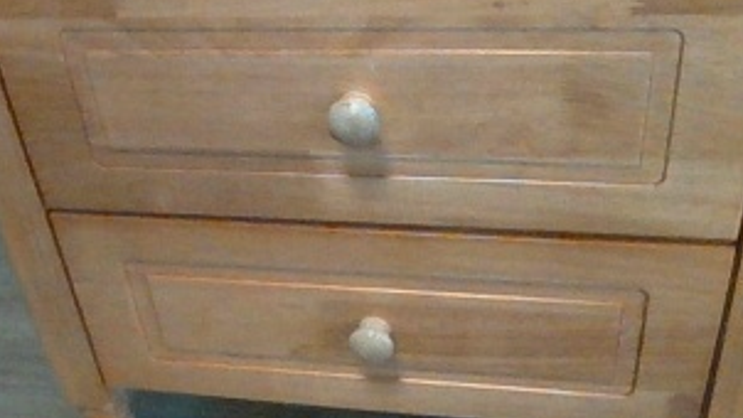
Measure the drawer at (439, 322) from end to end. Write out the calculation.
True span ~ 37.4 cm
Edge pixels: (79, 299), (715, 341)
Span in pixels = sqrt((715 - 79)**2 + (341 - 299)**2) = 637 px
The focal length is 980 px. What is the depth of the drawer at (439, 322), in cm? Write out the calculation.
Depth = focal length * true span / span in pixels = 980 * 37.4 / 637 = 57.5 cm
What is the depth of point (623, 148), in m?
0.462
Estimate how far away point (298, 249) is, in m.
0.548
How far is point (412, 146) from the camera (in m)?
0.488
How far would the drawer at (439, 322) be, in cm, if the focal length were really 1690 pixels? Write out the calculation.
Depth = focal length * true span / span in pixels = 1690 * 37.4 / 637 = 99.2 cm
